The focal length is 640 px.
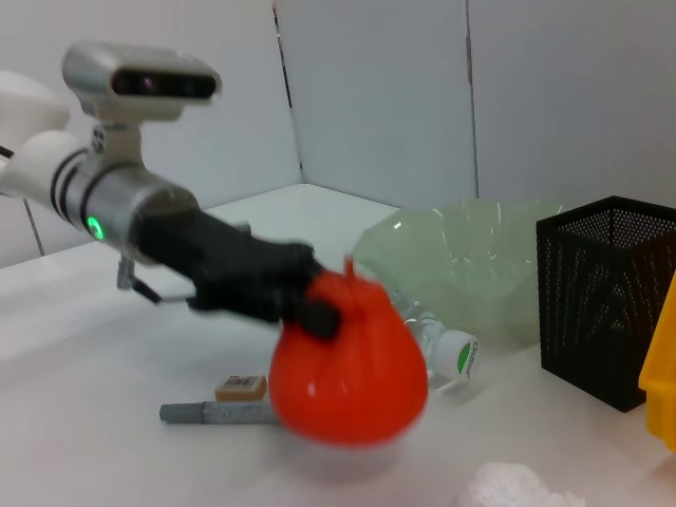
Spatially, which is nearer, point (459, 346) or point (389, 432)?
point (389, 432)

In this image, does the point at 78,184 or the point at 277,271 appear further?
the point at 78,184

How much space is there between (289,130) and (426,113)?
0.33 m

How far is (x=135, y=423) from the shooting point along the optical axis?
1.544ft

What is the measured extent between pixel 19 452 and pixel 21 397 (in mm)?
83

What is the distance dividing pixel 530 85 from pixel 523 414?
340mm

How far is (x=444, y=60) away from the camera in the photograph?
2.313 feet

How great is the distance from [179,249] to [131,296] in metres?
0.34

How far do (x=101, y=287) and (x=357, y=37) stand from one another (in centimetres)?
43.9

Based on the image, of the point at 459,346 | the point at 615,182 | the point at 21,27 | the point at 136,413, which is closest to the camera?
the point at 459,346

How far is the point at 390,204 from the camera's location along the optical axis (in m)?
0.88

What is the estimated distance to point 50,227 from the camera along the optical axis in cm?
88.5

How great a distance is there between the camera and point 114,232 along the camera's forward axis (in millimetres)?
415

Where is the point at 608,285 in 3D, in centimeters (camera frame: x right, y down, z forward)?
(15.6, 1.8, 38.1)

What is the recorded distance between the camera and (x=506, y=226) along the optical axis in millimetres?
644

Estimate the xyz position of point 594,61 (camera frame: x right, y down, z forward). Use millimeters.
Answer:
(214, -166, 554)

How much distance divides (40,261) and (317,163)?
421 millimetres

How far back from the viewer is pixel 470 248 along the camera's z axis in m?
0.65

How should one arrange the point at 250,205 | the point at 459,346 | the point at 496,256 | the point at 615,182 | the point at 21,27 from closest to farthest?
the point at 459,346 < the point at 615,182 < the point at 496,256 < the point at 21,27 < the point at 250,205

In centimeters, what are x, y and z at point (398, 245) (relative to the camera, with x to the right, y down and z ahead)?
(5.3, -0.9, 63.1)

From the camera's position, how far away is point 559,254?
0.41 m

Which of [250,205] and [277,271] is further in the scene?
[250,205]

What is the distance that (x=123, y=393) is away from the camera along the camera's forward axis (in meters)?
0.51
